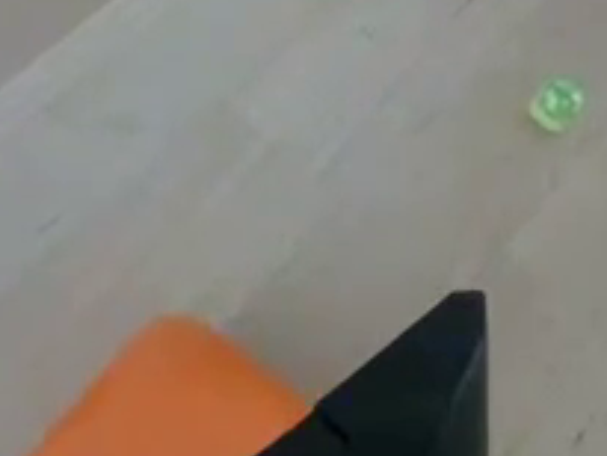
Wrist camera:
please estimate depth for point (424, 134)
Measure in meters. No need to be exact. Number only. 0.30
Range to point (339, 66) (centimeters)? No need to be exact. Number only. 30
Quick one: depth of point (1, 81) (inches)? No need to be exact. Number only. 11
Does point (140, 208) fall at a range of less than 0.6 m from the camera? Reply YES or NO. YES
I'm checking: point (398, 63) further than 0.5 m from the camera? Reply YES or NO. NO
